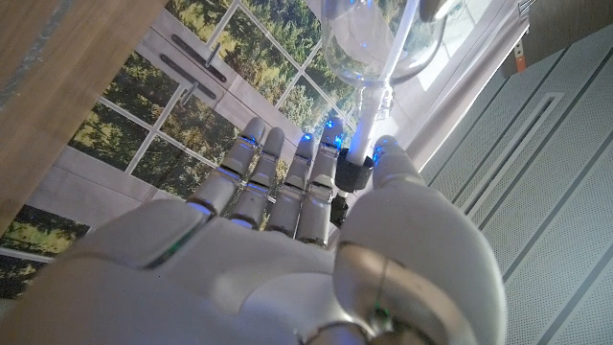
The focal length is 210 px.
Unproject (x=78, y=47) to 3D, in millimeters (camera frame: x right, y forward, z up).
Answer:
(-296, 273, 156)

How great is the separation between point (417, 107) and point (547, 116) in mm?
1062

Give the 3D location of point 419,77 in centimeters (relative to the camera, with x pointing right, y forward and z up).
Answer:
(36.9, 72.7, 32.3)

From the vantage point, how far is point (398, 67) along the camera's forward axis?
0.12 metres

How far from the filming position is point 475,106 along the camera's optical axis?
1541 mm

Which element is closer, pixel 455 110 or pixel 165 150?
pixel 165 150

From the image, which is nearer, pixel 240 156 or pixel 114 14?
pixel 240 156

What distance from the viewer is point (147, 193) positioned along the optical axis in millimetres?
533

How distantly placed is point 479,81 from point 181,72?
1019 mm

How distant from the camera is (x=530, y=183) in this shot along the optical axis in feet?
3.69

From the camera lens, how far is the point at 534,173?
44.37 inches

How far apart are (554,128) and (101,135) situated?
1.91 m

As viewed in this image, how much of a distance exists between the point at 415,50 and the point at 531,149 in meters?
1.59

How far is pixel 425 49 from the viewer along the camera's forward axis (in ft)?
0.40

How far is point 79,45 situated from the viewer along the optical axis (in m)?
0.27

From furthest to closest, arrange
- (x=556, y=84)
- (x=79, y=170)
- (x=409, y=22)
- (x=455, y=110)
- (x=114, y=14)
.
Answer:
(x=556, y=84), (x=455, y=110), (x=79, y=170), (x=114, y=14), (x=409, y=22)

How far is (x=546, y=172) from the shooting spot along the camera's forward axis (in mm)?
1098
